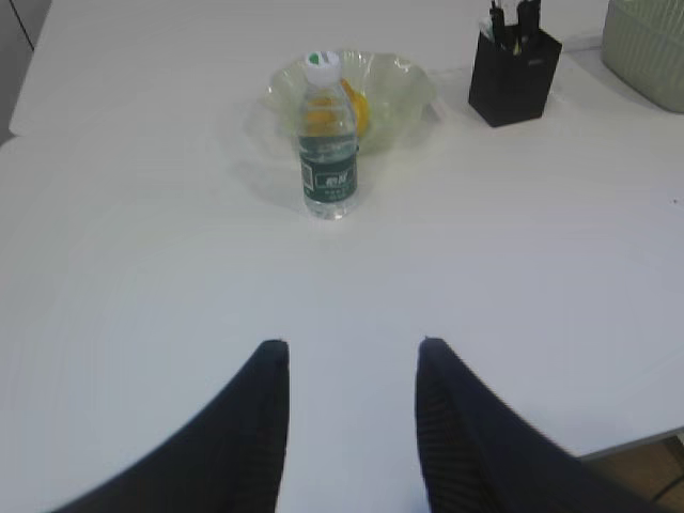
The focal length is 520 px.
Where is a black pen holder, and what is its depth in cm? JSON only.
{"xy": [511, 84], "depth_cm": 64.3}
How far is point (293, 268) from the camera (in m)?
0.519
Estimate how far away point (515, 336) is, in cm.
45.8
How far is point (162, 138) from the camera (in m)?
0.684
